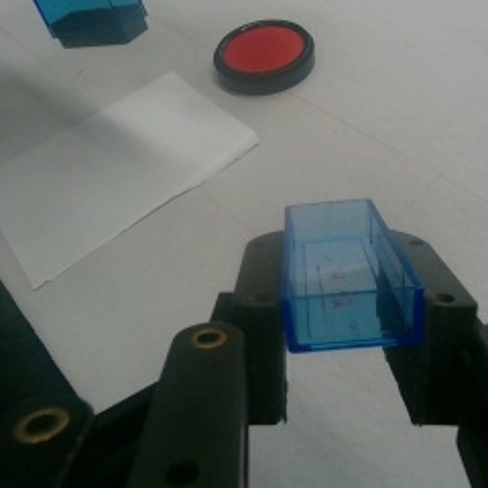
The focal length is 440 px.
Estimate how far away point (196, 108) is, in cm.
29.0
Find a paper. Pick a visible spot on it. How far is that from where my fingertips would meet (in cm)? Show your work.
Where the fingertips would meet: at (328, 269), depth ≈ 11.2 cm
Paper: at (102, 175), depth ≈ 26.5 cm
Ahead = object depth − fingertip depth = 26.5 − 11.2 = 15.3 cm
Right of the fingertips ≈ -12.4 cm
Down from the fingertips ≈ -4.7 cm
Straight-line distance = √(ahead² + right² + down²) = √(15.3² + (-12.4)² + (-4.7)²) = 20.2 cm
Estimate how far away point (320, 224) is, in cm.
12.8
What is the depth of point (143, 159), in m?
0.27
